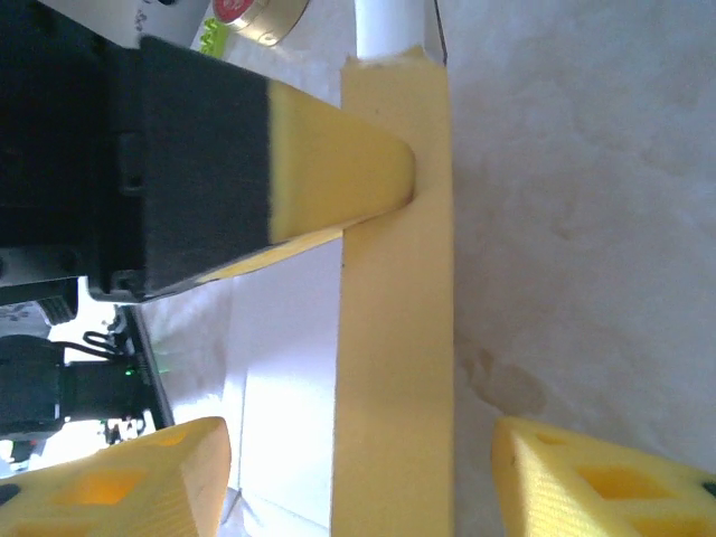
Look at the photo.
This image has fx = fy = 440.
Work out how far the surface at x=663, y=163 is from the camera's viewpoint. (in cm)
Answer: 17.6
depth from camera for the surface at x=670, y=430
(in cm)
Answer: 16.4
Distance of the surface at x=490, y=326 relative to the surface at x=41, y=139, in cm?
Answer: 19.0
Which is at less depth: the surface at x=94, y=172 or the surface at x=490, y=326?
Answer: surface at x=94, y=172
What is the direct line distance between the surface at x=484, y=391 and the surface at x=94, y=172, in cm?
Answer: 18.6
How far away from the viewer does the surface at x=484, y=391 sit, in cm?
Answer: 21.5
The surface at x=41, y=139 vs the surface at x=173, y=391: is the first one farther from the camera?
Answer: No.
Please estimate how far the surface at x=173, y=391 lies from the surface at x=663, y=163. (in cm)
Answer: 42.2
